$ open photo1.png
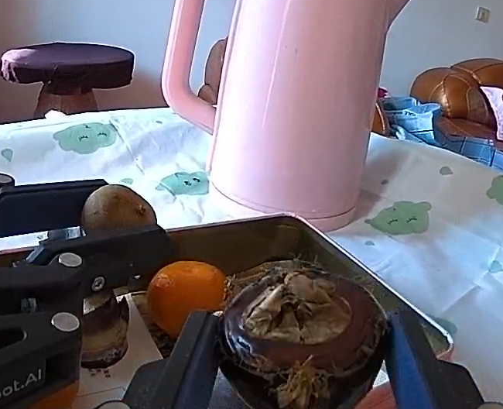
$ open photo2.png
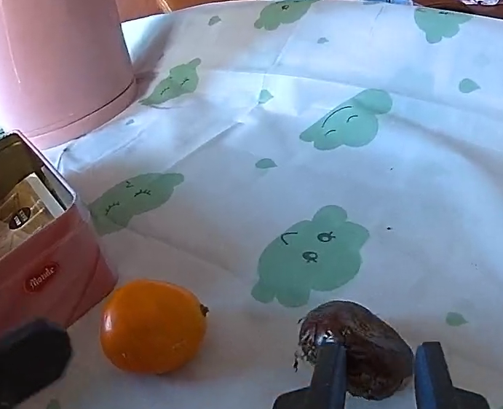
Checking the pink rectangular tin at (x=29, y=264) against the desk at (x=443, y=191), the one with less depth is the pink rectangular tin.
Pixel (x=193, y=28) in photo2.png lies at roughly 40cm from the camera.
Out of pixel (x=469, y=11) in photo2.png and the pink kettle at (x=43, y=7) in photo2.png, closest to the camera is the pink kettle at (x=43, y=7) in photo2.png.
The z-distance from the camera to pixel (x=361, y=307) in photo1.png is 11cm.
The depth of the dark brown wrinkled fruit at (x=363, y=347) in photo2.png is 13cm.
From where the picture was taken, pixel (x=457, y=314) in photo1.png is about 30cm away.
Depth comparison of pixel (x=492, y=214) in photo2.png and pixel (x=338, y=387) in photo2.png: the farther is pixel (x=492, y=214) in photo2.png.
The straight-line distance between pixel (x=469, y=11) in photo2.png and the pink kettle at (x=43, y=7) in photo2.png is 211cm.
